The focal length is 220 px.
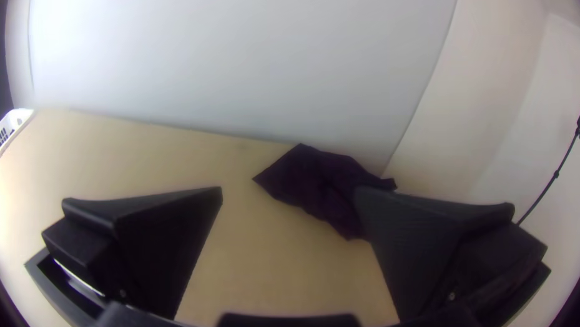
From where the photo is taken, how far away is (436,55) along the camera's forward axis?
57.0cm

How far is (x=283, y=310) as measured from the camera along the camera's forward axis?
0.915 feet

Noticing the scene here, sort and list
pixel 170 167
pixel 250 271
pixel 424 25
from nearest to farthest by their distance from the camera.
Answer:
pixel 250 271 < pixel 170 167 < pixel 424 25

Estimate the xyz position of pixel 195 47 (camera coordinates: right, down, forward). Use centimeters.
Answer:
(-26.8, -31.4, 49.2)

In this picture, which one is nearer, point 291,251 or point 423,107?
point 291,251

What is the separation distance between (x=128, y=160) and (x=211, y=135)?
239 mm

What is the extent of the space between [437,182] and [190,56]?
3.141 ft

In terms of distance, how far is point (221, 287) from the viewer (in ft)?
0.934

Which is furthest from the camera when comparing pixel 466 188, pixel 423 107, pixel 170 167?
pixel 423 107

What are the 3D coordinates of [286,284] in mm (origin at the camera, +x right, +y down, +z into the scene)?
(-5, 202, 315)

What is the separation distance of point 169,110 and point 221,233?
1.533 feet

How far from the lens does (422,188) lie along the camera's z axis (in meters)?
0.752

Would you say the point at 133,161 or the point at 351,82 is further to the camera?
the point at 351,82

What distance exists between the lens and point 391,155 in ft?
2.825

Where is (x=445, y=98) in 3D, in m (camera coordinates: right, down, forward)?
(0.566, -0.217, 0.601)

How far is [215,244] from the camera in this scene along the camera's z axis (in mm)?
339

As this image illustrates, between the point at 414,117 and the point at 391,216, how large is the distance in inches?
32.62

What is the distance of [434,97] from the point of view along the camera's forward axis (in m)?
0.639

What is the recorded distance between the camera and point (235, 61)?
1.762ft

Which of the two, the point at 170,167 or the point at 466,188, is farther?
the point at 466,188

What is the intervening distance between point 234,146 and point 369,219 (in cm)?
49.3

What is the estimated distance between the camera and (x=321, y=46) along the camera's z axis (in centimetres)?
53.7

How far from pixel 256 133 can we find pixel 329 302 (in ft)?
1.813
